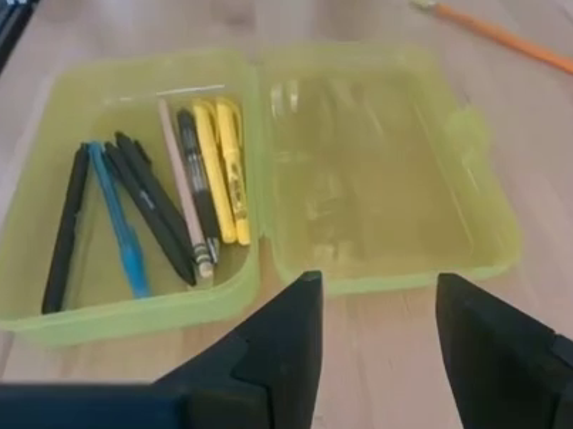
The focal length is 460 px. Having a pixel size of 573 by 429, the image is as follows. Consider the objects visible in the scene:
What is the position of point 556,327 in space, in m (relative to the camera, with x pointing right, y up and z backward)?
(0.139, -0.058, -0.223)

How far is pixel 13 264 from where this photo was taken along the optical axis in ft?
0.874

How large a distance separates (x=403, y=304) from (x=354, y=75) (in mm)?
208

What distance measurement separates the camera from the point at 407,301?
24.4 cm

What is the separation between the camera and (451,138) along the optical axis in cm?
31.2

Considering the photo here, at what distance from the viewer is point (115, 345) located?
254 mm

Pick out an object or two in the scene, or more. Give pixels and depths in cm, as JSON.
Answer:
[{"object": "orange pencil", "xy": [508, 43], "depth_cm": 37.8}]

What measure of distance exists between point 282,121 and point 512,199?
17.3 centimetres

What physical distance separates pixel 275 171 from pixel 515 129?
17.4 cm

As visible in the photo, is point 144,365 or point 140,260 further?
point 140,260

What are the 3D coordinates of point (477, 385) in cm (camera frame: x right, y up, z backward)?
(3.4, -3.1, -7.9)

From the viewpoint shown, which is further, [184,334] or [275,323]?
[184,334]

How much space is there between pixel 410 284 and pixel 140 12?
41.1cm

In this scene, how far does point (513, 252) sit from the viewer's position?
0.241 metres

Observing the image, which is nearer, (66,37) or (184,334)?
(184,334)

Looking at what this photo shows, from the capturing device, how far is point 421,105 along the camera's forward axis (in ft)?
1.122

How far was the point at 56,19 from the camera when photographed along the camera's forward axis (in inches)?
19.85

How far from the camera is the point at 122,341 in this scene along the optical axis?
10.04 inches
